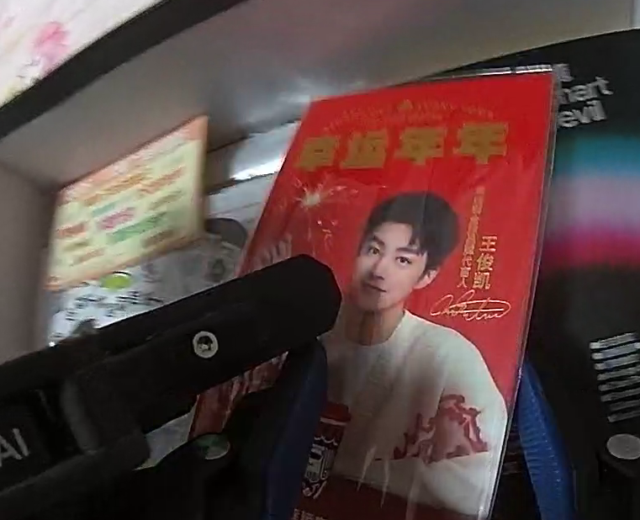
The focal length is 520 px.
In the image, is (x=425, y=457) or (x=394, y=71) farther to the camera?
(x=394, y=71)

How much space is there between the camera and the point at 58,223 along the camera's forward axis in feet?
0.79

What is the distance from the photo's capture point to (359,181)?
13.5 centimetres

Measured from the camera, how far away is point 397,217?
0.410 ft

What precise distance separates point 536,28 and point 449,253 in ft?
0.31

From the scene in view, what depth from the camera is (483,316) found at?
0.355 ft

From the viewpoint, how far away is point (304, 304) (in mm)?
103

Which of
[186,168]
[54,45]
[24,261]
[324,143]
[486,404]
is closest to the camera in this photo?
[486,404]

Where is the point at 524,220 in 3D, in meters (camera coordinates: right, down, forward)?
(0.046, -0.009, 0.111)

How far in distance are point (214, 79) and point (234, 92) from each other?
1.0cm

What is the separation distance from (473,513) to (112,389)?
73 mm

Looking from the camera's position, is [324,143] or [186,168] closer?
[324,143]

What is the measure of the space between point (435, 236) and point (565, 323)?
0.144 ft

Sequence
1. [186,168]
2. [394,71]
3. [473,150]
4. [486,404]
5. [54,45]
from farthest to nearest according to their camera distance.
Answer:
[54,45] → [186,168] → [394,71] → [473,150] → [486,404]

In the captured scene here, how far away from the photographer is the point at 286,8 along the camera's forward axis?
0.478 ft

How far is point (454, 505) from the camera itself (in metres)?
0.10

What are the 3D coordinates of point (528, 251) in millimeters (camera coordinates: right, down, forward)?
(46, -2, 109)

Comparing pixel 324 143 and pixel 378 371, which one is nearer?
pixel 378 371

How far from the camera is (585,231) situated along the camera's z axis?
0.13 m

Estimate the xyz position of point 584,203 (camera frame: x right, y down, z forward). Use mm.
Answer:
(72, -15, 129)

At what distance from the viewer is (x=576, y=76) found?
0.14 metres

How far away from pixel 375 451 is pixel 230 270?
8.6cm

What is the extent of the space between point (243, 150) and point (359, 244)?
0.295 feet
